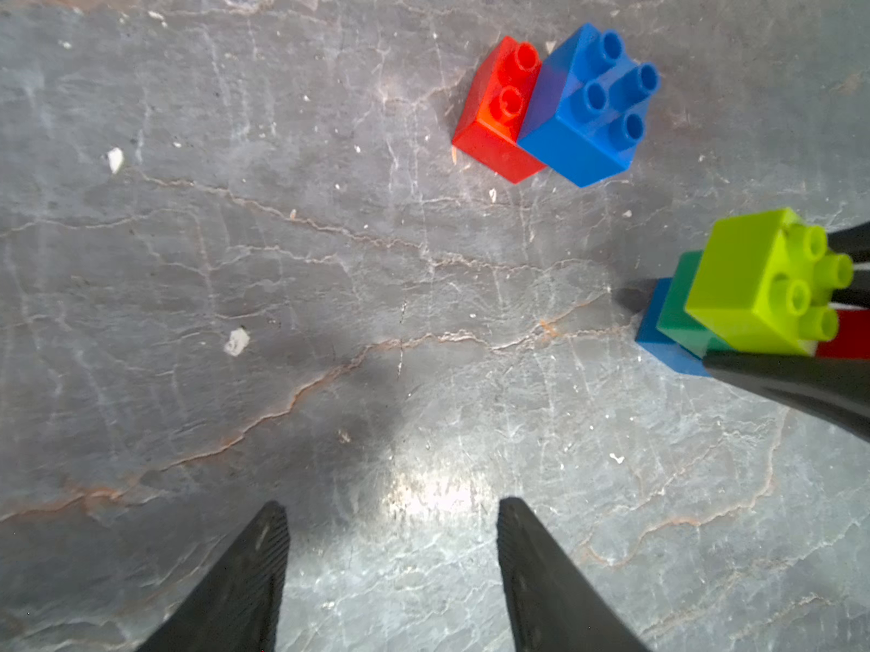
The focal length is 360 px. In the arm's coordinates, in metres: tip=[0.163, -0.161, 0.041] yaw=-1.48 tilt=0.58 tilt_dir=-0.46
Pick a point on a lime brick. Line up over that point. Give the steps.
Lime brick: pixel (771, 273)
Where the gripper would land: (358, 473)
Error right in the picture ≈ 0.116 m
Error up in the picture ≈ 0.063 m
Picture right, in the arm's axes = (cos(yaw), sin(yaw)) = (cos(-1.48), sin(-1.48)) = (0.091, -0.996)
Picture up, in the arm's axes = (-sin(yaw), cos(yaw)) = (0.996, 0.091)
Move = error right · picture right + error up · picture up = 0.116 · (0.091, -0.996) + 0.063 · (0.996, 0.091) = (0.073, -0.110) m
New position = tip + move = (0.163, -0.161) + (0.073, -0.110) = (0.236, -0.271) m
Length of the move = √(0.073² + (-0.110)²) = 0.132 m
Lined up before the move (within 0.02 m)? 0.132 ≥ 0.02, so no
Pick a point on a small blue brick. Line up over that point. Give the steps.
Small blue brick: pixel (583, 130)
Where the gripper would land: (358, 473)
Error right in the picture ≈ 0.061 m
Error up in the picture ≈ 0.104 m
Picture right, in the arm's axes = (cos(yaw), sin(yaw)) = (cos(-1.48), sin(-1.48)) = (0.091, -0.996)
Picture up, in the arm's axes = (-sin(yaw), cos(yaw)) = (0.996, 0.091)
Move = error right · picture right + error up · picture up = 0.061 · (0.091, -0.996) + 0.104 · (0.996, 0.091) = (0.109, -0.051) m
New position = tip + move = (0.163, -0.161) + (0.109, -0.051) = (0.272, -0.212) m
Length of the move = √(0.109² + (-0.051)²) = 0.120 m
Lined up before the move (within 0.02 m)? 0.120 ≥ 0.02, so no
